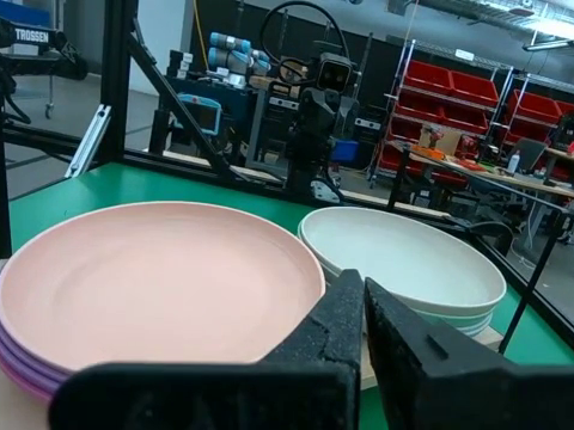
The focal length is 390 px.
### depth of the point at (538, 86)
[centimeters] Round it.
Maybe 448 centimeters.

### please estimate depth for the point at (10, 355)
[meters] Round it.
It's about 0.19 meters away.

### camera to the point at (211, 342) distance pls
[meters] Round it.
Looks like 0.25 meters.

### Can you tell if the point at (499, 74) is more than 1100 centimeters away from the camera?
no

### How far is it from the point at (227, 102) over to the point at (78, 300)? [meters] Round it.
Best guess: 2.56 meters.

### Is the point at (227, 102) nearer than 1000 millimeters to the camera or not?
no

